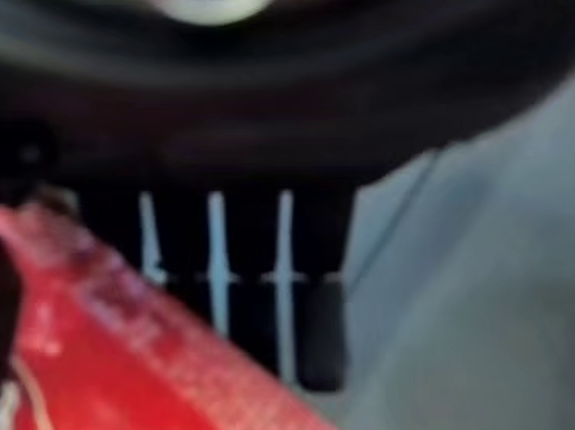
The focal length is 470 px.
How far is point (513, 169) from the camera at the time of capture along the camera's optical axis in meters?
0.276

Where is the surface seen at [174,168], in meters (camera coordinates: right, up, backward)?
(-0.017, 0.007, -0.071)

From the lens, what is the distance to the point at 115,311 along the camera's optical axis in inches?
3.27

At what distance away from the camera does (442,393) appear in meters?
0.259

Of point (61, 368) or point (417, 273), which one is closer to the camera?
point (61, 368)

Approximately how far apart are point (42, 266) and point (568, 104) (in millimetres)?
278

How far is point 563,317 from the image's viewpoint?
0.255 metres

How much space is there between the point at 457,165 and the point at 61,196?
9.18 inches

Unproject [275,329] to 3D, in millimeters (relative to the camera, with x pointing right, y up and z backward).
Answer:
(-3, -29, -116)

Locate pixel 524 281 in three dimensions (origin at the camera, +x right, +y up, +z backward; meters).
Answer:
(0.125, -0.037, -0.263)

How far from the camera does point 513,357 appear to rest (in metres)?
0.255

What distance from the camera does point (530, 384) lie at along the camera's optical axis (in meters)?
0.251

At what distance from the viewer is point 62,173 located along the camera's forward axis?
0.227 feet

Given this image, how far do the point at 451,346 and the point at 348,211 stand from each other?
0.633ft

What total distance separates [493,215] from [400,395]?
4.40 inches

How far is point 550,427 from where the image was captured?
0.244m

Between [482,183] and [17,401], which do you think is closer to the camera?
[17,401]

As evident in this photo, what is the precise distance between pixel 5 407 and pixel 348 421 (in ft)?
0.749

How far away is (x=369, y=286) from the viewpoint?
281 mm
